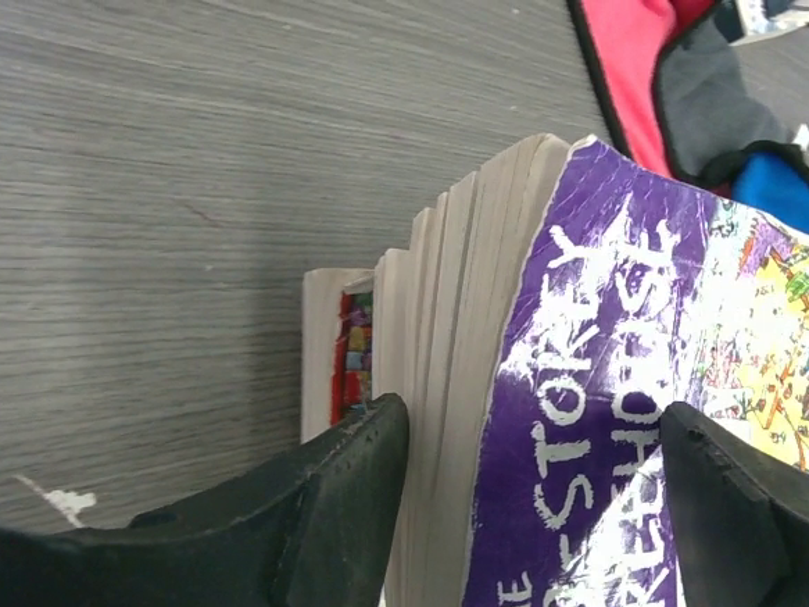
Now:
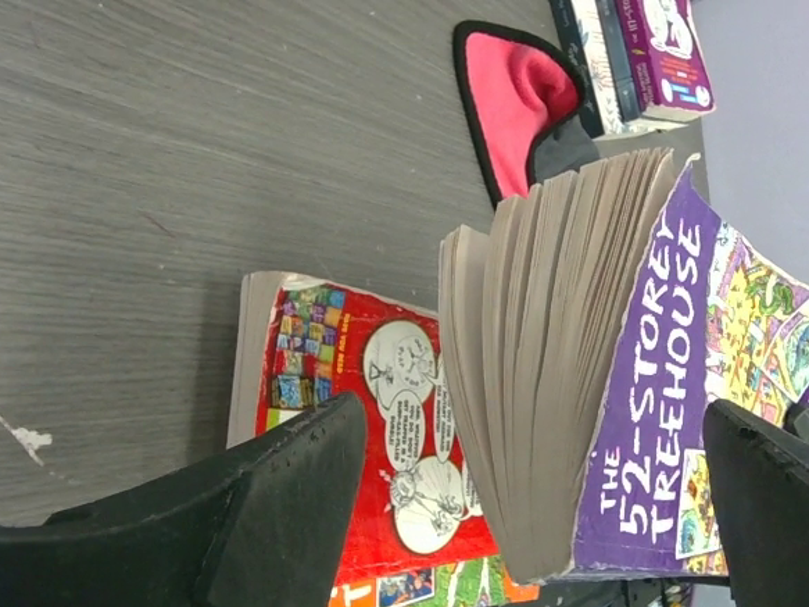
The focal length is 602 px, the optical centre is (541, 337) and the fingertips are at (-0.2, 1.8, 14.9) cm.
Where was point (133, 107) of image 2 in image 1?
[154, 63]
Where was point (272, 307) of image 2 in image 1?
[337, 318]
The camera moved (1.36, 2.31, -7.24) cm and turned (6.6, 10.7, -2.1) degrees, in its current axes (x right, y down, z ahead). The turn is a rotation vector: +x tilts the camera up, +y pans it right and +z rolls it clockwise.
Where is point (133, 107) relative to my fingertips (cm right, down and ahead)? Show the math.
Match in image 1: (154, 63)
Lens distortion: small
Without the rotation = (154, 63) rotated by (-6.6, -10.7, 2.1) degrees = (8, 92)
Parallax in x = 8 - 133 = -125 px
Pixels from centre = 8 - 541 = -533 px
Depth = (focal length * move right - pixels from centre * move ahead) / parallax = (602 * 1.36 - (-533) * (-7.24)) / (-125) = (818.72 - 3858.92) / (-125) = -3040.2 / (-125) = 24.3 cm
Right of the camera ~ -16.7 cm
Down from the camera ~ -9.4 cm
From the fingertips = (right, down, depth) - fingertips = (-16.7, -9.4, 24.3) - (-0.2, 1.8, 14.9) = (-16.5, -11.2, 9.4) cm
If I closed now, would that point be between the fingertips? no
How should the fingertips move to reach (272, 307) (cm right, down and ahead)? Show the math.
Match in image 1: (337, 318)
Lens distortion: small
Without the rotation = (337, 318) rotated by (-6.6, -10.7, 2.1) degrees = (200, 379)
Parallax in x = 200 - 272 = -72 px
Pixels from centre = 200 - 541 = -341 px
Depth = (focal length * move right - pixels from centre * move ahead) / parallax = (602 * 1.36 - (-341) * (-7.24)) / (-72) = (818.72 - 2468.84) / (-72) = -1650.12 / (-72) = 22.9 cm
Right of the camera = (x - centre x) * depth / focal length = (272 - 541) * 22.9 / 602 = -10.2 cm
Down from the camera = (y - centre y) * depth / focal length = (307 - 337) * 22.9 / 602 = -1.1 cm
From the fingertips = (right, down, depth) - fingertips = (-10.2, -1.1, 22.9) - (-0.2, 1.8, 14.9) = (-10.0, -2.9, 8.0) cm
If I closed now, would that point be between the fingertips? no
